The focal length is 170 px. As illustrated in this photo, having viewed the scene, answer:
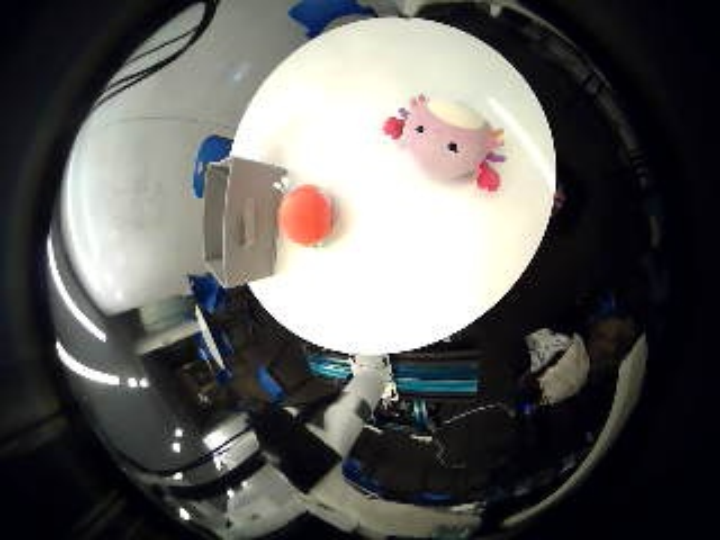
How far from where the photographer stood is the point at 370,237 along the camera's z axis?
32.5cm

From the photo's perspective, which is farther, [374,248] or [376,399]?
[376,399]

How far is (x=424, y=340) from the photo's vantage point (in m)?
0.305

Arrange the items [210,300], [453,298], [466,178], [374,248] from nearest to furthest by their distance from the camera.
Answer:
[466,178], [453,298], [374,248], [210,300]

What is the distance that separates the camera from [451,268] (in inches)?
10.29

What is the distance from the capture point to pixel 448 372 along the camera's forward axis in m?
0.349

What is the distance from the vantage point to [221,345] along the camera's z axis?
2130 mm

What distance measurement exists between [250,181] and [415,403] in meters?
0.823

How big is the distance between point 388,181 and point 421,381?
0.493m

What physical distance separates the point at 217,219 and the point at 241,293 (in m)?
2.249

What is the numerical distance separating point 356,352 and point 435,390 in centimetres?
24.9

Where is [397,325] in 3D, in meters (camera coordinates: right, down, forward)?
(0.080, 0.122, 0.329)

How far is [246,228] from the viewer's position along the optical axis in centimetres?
35.9

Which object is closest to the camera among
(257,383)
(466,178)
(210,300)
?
(466,178)

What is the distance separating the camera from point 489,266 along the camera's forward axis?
228 mm

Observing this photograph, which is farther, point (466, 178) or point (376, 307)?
point (376, 307)

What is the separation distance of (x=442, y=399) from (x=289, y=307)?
528 millimetres

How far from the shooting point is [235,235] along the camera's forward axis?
0.348 m

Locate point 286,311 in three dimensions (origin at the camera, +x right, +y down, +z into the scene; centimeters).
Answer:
(-22.7, 14.8, 50.8)

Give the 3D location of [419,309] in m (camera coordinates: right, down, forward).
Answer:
(0.116, 0.082, 0.301)

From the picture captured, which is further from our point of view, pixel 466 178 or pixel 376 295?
pixel 376 295

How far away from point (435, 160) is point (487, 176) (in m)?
0.074

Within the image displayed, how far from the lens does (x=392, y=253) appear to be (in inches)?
12.13
